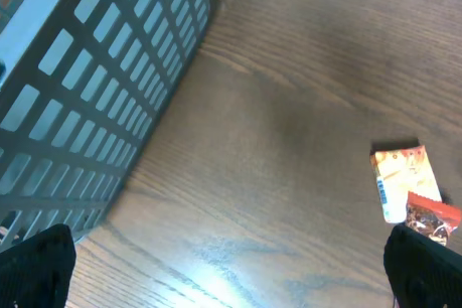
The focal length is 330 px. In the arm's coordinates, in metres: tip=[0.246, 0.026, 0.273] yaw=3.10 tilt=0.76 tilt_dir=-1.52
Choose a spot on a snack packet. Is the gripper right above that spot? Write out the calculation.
Snack packet: at (433, 217)
Going straight down, the gripper lands at: (246, 231)
Offset right in the image ≈ 0.189 m
Offset up in the image ≈ 0.015 m
Image right, in the arm's axes = (cos(yaw), sin(yaw)) = (cos(3.10), sin(3.10)) = (-0.999, 0.042)
Image up, in the arm's axes = (-sin(yaw), cos(yaw)) = (-0.042, -0.999)
Move = offset right × image right + offset up × image up = 0.189 × (-0.999, 0.042) + 0.015 × (-0.042, -0.999) = (-0.189, -0.007) m
Target = tip + move = (0.246, 0.026) + (-0.189, -0.007) = (0.057, 0.019) m
Distance to move = √((-0.189)² + (-0.007)²) = 0.189 m
Lined up (within 0.02 m)? 0.189 ≥ 0.02, so no
